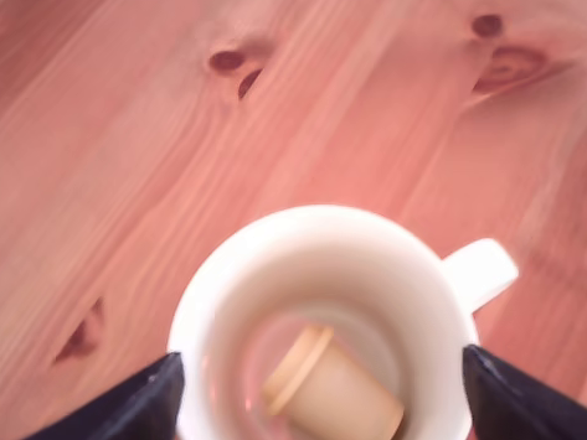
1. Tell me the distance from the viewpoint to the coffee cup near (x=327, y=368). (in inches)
Depth: 7.2 in.
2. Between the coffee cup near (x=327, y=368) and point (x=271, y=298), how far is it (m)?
Close to 0.030 m.
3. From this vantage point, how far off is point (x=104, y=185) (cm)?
25.6 cm.
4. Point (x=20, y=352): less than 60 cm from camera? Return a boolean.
true
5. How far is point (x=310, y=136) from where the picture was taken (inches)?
Around 10.3 in.
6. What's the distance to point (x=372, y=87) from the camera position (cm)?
27.1 cm.
